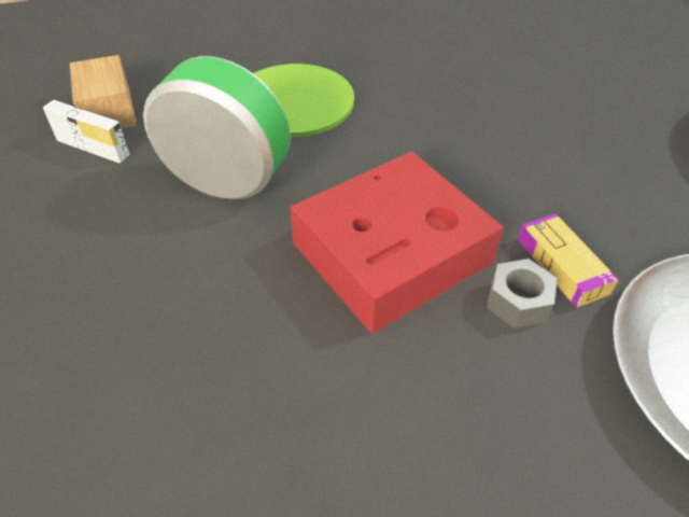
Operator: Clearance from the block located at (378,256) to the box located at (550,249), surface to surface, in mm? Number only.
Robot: 24
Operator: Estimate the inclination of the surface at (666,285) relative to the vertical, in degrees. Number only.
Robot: 64
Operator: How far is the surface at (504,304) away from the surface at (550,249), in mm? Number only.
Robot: 50
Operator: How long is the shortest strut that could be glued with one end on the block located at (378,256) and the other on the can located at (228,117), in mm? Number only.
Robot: 30
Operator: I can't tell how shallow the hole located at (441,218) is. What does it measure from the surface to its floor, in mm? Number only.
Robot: 6
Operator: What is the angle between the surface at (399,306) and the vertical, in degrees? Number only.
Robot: 0
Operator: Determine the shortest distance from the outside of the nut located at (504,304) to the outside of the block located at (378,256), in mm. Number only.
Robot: 11
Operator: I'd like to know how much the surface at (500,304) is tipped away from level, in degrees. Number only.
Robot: 90
